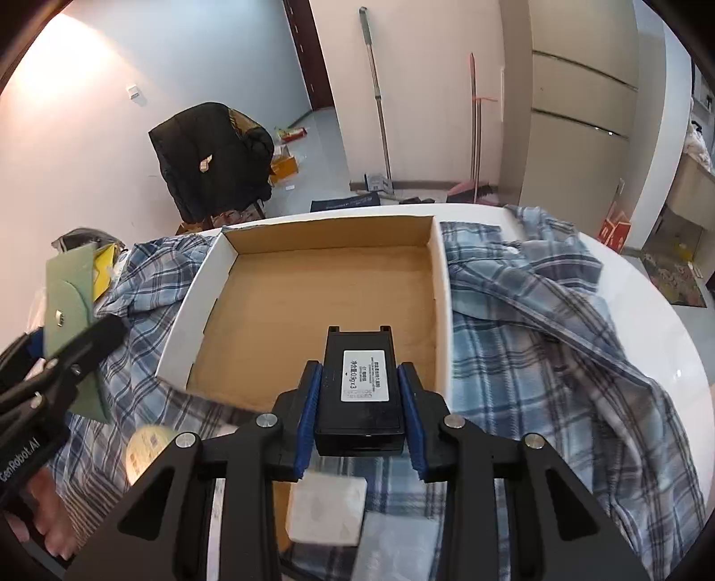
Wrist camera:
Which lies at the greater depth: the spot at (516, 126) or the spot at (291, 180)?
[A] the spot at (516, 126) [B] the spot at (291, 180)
B
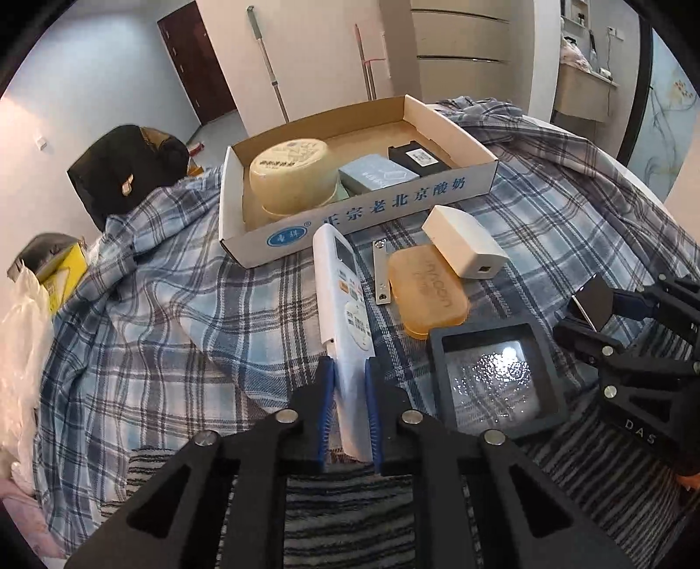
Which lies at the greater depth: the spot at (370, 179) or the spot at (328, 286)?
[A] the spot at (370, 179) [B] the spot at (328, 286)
A
